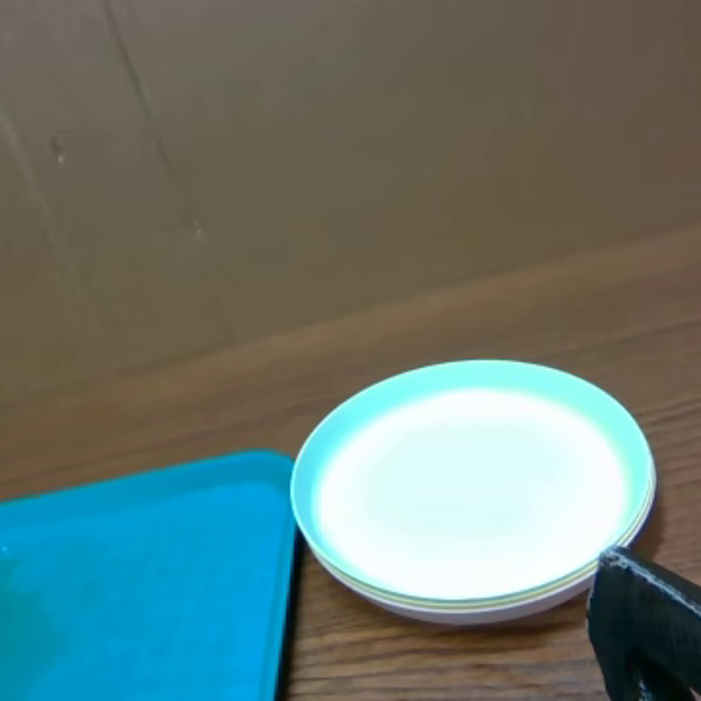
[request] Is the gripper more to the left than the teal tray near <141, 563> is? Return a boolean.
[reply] False
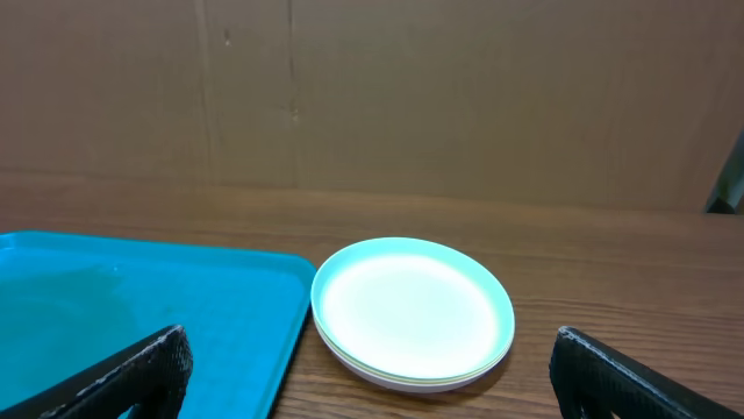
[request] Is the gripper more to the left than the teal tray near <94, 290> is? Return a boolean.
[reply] False
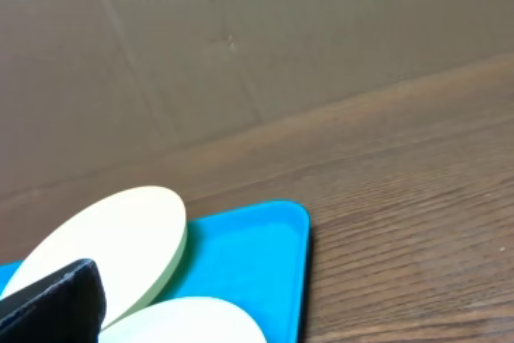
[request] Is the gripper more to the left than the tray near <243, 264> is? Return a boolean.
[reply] False
